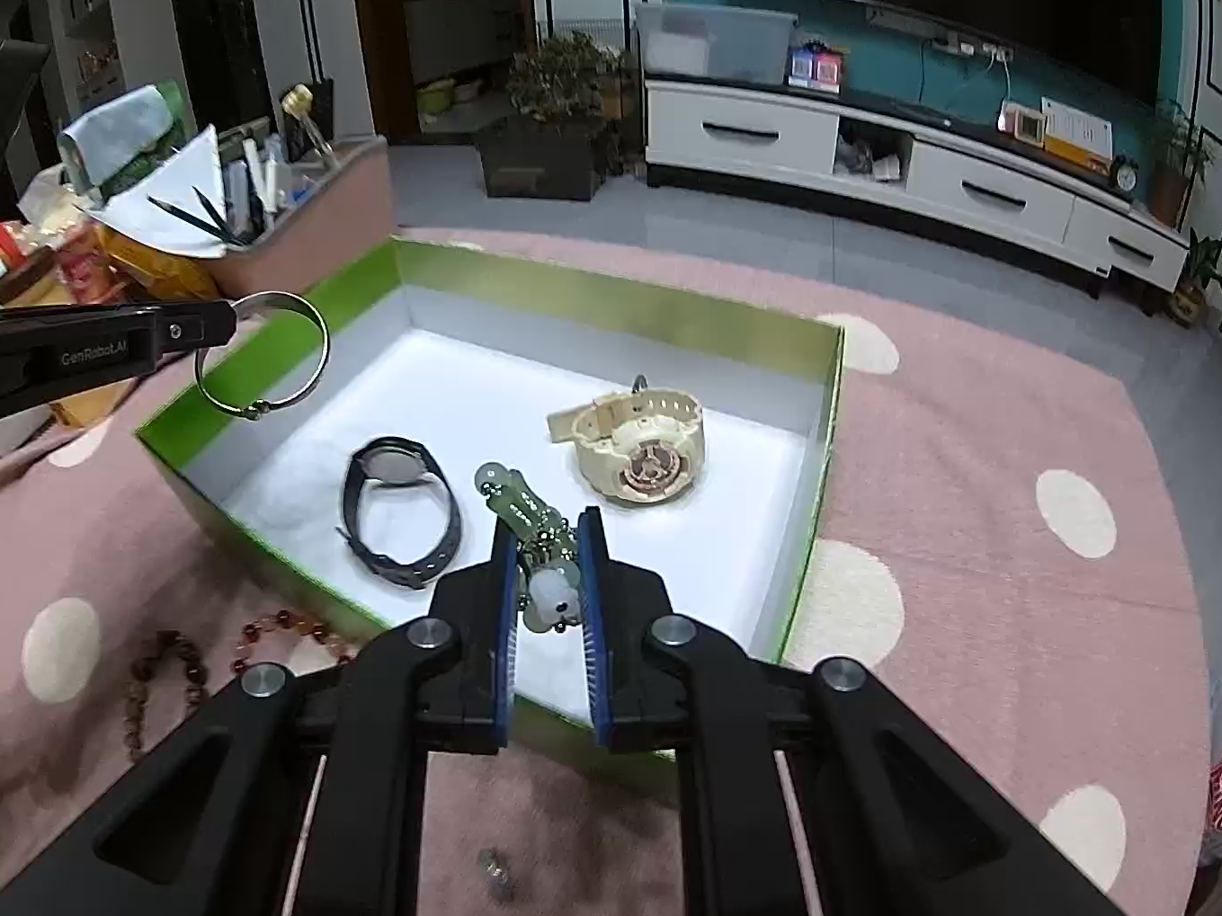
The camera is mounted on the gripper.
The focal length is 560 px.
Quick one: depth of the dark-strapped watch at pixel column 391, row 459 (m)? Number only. 0.257
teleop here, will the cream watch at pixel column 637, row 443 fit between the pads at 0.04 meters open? No.
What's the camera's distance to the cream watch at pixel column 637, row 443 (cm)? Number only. 23.5
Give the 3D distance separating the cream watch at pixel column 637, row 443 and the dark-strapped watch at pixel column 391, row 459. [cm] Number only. 11.6
